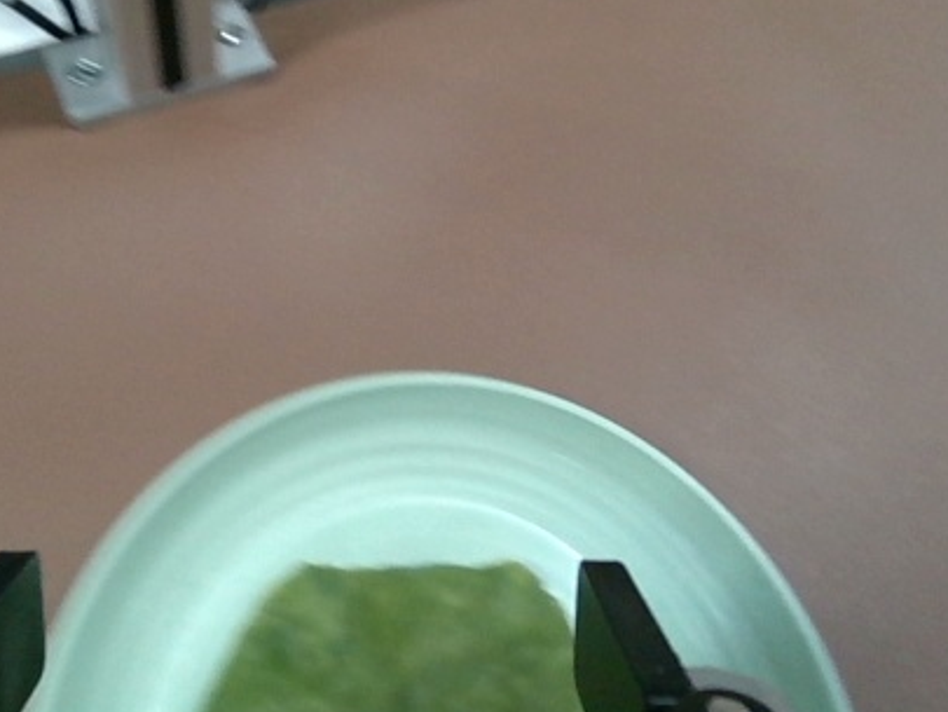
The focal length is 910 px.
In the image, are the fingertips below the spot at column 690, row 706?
Nope.
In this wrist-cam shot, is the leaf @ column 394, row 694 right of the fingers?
Yep.
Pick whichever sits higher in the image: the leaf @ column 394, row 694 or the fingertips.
The fingertips.
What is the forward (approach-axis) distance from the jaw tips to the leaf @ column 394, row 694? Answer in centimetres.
6.0 cm.
